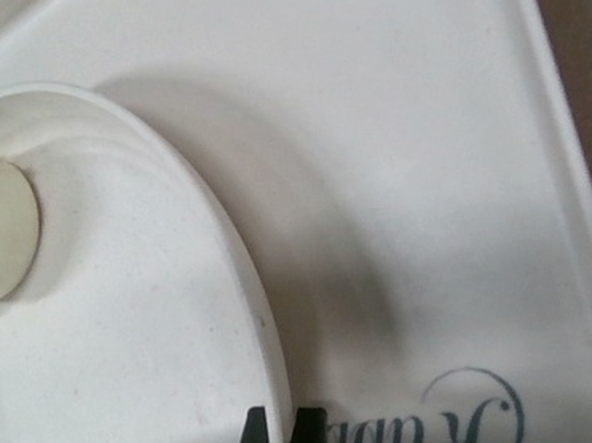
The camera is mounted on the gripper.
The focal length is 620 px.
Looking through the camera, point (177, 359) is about 18.4 centimetres away.
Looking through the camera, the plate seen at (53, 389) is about 21.5 centimetres away.
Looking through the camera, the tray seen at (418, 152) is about 15.2 centimetres away.
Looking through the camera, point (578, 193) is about 12.7 centimetres away.
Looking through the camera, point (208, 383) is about 17.7 centimetres away.
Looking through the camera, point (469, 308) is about 14.6 centimetres away.
